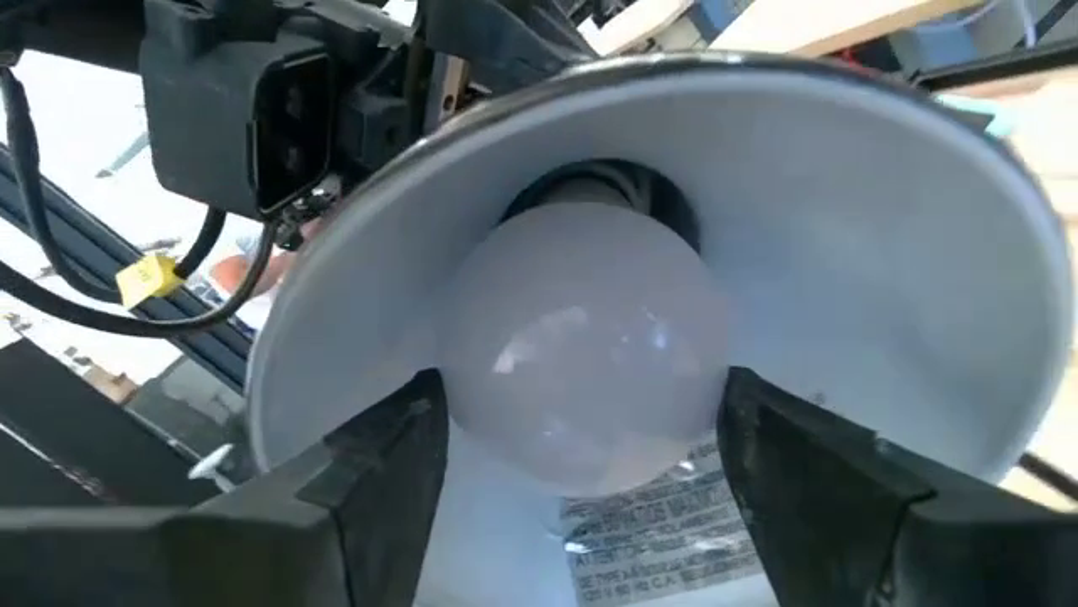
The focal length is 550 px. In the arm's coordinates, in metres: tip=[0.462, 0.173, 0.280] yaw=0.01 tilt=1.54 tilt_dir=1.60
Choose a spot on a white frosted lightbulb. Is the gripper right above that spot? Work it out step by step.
White frosted lightbulb: at (588, 365)
Spot straight below the gripper: (591, 392)
Error right in the image ~ 0.007 m
Error up in the image ~ -0.011 m, ignoring height (the point only appears above the landing spot because of the viewpoint)
Image right, in the arm's axes = (cos(yaw), sin(yaw)) = (cos(0.01), sin(0.01)) = (1.000, 0.010)
Image up, in the arm's axes = (-sin(yaw), cos(yaw)) = (-0.010, 1.000)
Move = error right * image right + error up * image up = 0.007 * (1.000, 0.010) + (-0.011) * (-0.010, 1.000) = (0.007, -0.011) m
New position = tip + move = (0.462, 0.173) + (0.007, -0.011) = (0.469, 0.162) m
Length of the move = sqrt(0.007**2 + (-0.011)**2) = 0.013 m
Lined up (within 0.02 m)? 0.013 < 0.02, so yes
